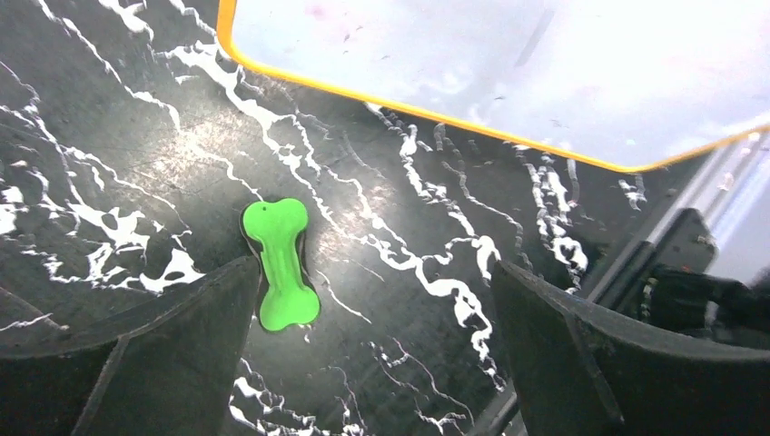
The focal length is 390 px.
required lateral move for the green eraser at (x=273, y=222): left
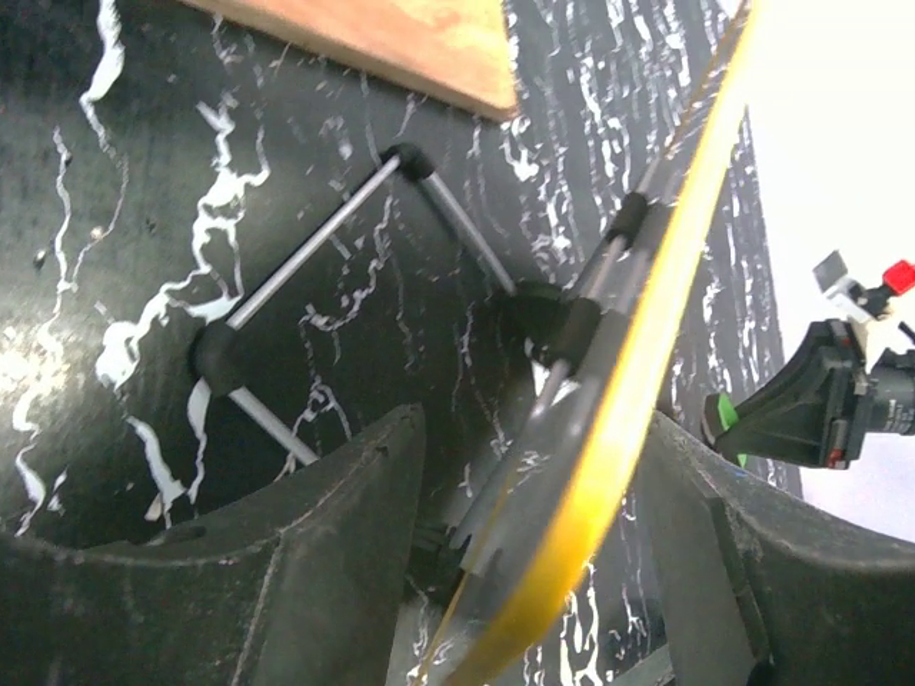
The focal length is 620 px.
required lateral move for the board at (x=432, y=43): left
